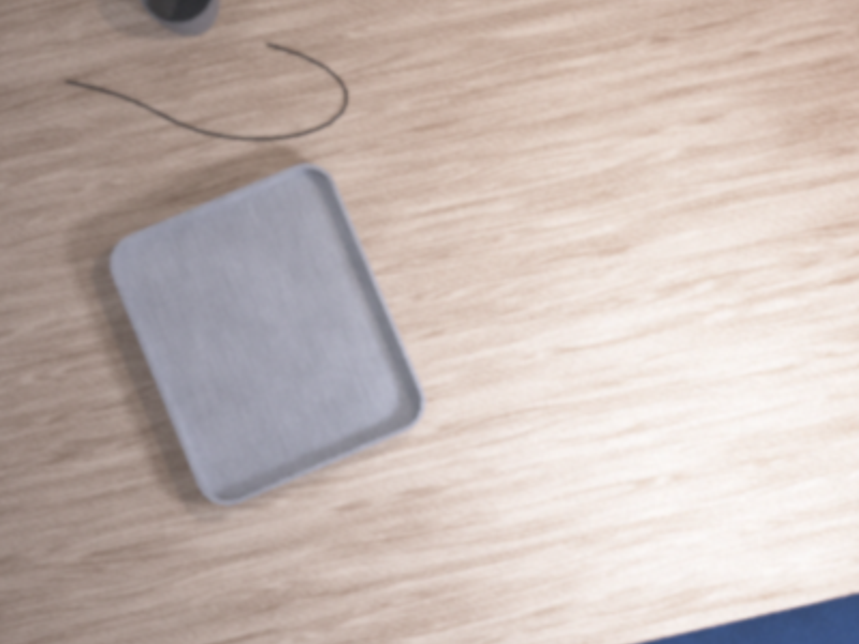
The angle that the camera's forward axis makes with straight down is 3°.
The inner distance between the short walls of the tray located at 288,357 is 29.6 centimeters.
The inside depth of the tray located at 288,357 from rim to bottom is 2.5 centimeters.
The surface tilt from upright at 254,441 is 90°.
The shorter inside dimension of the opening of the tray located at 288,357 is 24.6 centimeters.
